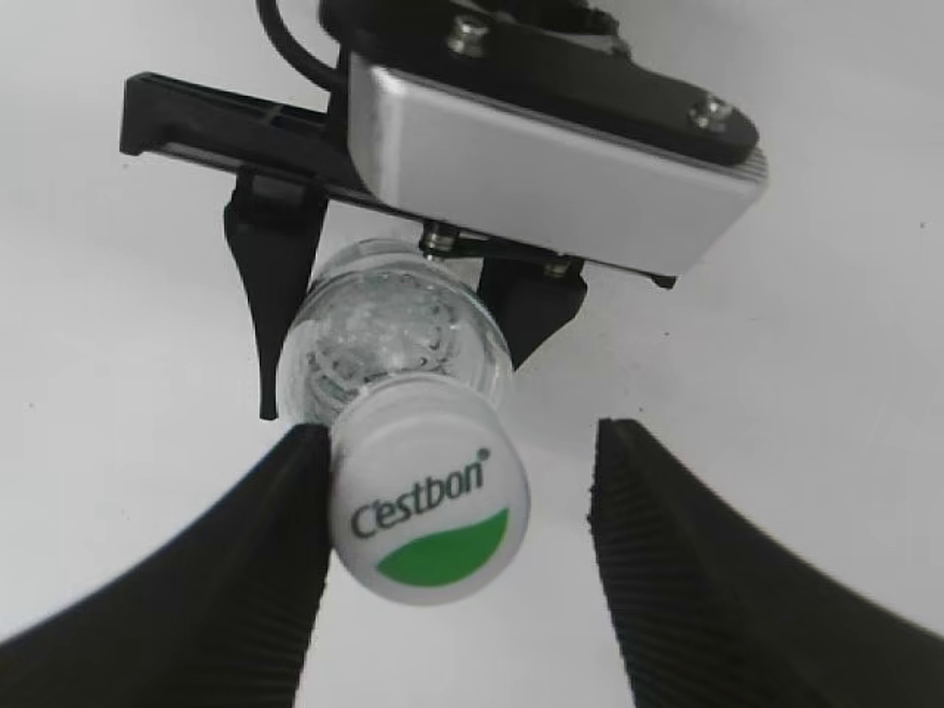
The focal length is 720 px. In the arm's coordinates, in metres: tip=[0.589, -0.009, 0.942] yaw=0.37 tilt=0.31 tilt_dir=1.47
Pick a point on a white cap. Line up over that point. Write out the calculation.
White cap: at (431, 502)
Spot straight below the gripper: (467, 476)
Offset right in the picture: about -0.007 m
Offset up in the picture: about -0.004 m
Picture right, in the arm's axes = (cos(yaw), sin(yaw)) = (cos(0.37), sin(0.37)) = (0.932, 0.362)
Picture up, in the arm's axes = (-sin(yaw), cos(yaw)) = (-0.362, 0.932)
Move = offset right * picture right + offset up * picture up = -0.007 * (0.932, 0.362) + (-0.004) * (-0.362, 0.932) = (-0.005, -0.006) m
Goal = tip + move = (0.589, -0.009) + (-0.005, -0.006) = (0.584, -0.015) m
Length of the move = sqrt((-0.005)^2 + (-0.006)^2) = 0.008 m
Lined up already (within 0.02 m)? 0.008 < 0.02, so yes
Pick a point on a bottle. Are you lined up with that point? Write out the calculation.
Bottle: at (394, 360)
Spot straight below the gripper: (467, 476)
Offset right in the picture: about -0.010 m
Offset up in the picture: about 0.011 m
Picture right, in the arm's axes = (cos(yaw), sin(yaw)) = (cos(0.37), sin(0.37)) = (0.932, 0.362)
Picture up, in the arm's axes = (-sin(yaw), cos(yaw)) = (-0.362, 0.932)
Move = offset right * picture right + offset up * picture up = -0.010 * (0.932, 0.362) + 0.011 * (-0.362, 0.932) = (-0.013, 0.007) m
Goal = tip + move = (0.589, -0.009) + (-0.013, 0.007) = (0.576, -0.002) m
Length of the move = sqrt((-0.013)^2 + 0.007^2) = 0.015 m
Lined up (within 0.02 m)? 0.015 < 0.02, so yes
